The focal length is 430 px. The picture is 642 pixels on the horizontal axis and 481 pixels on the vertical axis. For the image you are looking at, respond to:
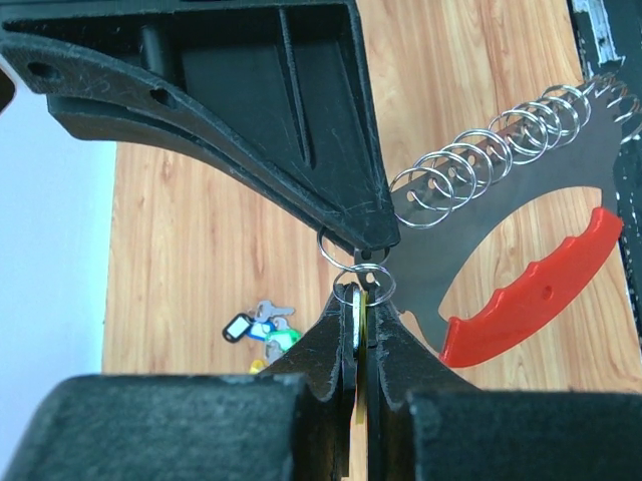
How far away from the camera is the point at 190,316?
579mm

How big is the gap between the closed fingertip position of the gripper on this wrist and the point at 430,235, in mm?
33

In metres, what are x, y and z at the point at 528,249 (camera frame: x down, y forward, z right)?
(0.007, 0.325, 0.162)

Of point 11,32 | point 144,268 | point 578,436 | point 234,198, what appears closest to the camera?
point 578,436

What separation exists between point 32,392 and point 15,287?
151 millimetres

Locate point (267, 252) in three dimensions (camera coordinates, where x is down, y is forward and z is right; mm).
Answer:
(13, 508, -60)

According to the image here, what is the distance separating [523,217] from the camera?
33.1cm

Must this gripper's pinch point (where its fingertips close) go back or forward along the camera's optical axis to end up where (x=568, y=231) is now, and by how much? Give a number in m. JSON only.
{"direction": "forward", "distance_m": 0.160}

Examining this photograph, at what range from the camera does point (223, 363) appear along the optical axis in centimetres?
52.5

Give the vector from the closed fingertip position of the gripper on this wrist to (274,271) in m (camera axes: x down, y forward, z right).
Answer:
(0.016, 0.348, -0.065)

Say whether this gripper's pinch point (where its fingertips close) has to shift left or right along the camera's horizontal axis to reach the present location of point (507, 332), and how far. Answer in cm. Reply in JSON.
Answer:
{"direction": "right", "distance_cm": 6.0}

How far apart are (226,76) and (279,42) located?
0.067 feet

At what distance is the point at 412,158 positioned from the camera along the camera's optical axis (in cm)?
40.5

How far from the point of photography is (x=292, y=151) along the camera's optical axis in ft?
0.452

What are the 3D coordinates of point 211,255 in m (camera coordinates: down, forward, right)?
(0.019, 0.572, -0.139)

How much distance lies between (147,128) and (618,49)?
33.9 centimetres

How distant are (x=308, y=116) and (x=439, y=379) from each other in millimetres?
95

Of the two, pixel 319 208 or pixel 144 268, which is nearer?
pixel 319 208

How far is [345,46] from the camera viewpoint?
143 mm

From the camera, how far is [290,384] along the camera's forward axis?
0.035 m

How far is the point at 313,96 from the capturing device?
0.466 ft

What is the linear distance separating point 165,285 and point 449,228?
54.5 centimetres

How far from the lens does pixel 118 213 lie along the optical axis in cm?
74.0

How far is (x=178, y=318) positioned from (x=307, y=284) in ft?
0.744

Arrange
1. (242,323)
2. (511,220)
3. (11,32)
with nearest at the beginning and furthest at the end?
(11,32) → (511,220) → (242,323)

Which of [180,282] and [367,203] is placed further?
[180,282]

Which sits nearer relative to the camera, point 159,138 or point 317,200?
point 317,200
